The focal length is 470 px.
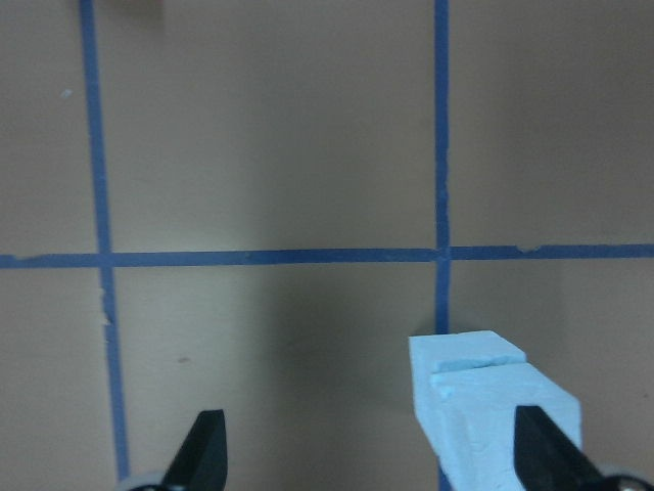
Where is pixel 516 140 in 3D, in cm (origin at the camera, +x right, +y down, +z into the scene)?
(13.2, -7.5, 33.5)

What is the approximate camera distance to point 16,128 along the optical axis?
0.33 metres

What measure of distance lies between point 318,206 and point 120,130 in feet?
0.48

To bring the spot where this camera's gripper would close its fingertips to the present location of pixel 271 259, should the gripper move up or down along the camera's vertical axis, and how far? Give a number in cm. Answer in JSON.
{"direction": "up", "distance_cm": 4.9}

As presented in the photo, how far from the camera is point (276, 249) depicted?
33.8 cm

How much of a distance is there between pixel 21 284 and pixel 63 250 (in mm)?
40

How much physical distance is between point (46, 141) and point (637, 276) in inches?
17.01

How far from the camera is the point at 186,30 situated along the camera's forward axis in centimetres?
32.6

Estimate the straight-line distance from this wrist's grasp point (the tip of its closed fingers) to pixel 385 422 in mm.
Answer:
204

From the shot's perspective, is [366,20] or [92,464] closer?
[366,20]

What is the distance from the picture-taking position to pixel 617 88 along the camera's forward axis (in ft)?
1.09

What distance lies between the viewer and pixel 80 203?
334 mm

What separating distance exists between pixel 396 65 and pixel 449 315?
180mm

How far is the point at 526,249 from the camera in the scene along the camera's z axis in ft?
1.12

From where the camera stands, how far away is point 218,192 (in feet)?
1.10

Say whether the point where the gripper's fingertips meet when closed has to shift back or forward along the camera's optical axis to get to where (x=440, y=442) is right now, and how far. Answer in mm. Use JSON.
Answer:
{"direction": "forward", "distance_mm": 117}

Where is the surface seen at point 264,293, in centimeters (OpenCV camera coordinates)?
(-4.7, 3.3, 34.0)

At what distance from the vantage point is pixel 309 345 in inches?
13.53

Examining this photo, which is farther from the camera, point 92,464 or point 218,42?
point 92,464

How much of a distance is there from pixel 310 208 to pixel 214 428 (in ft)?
0.72

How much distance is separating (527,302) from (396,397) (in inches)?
4.63

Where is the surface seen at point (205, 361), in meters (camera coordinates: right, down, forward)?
(-0.090, 0.083, 0.343)

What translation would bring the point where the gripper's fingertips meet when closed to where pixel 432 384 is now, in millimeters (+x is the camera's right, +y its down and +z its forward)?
(48, 23, 119)

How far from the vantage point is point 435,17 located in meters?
0.33
